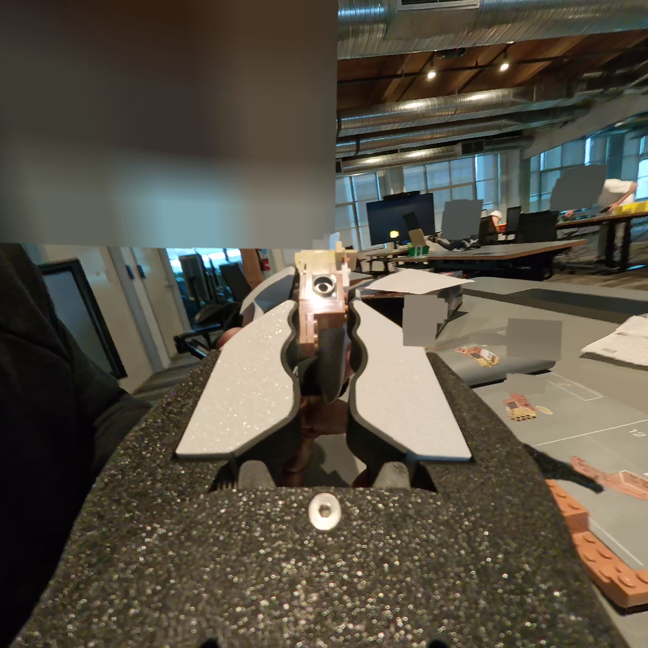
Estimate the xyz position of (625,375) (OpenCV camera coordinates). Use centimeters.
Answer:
(31.0, 5.3, 28.0)

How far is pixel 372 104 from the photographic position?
4576 mm

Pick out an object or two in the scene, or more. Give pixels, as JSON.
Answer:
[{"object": "open box", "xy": [454, 299]}]

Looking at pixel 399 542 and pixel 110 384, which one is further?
pixel 110 384

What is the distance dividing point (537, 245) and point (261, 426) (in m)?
3.030

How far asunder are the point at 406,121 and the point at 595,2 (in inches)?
93.15

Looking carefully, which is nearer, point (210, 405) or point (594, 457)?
point (210, 405)

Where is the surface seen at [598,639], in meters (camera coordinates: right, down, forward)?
(0.040, 0.046, 0.040)

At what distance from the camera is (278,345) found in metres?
0.097

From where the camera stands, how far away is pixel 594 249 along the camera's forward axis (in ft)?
15.801

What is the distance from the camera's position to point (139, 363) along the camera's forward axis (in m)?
2.799

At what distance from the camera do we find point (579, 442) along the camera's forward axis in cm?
20.7

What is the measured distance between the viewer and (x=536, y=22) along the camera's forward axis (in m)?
2.470

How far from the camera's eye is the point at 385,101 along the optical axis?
4.584 meters

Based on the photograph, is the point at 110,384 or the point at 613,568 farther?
the point at 110,384

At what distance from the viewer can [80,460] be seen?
233mm

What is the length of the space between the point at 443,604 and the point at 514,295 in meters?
0.745

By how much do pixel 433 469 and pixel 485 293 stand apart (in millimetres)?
765
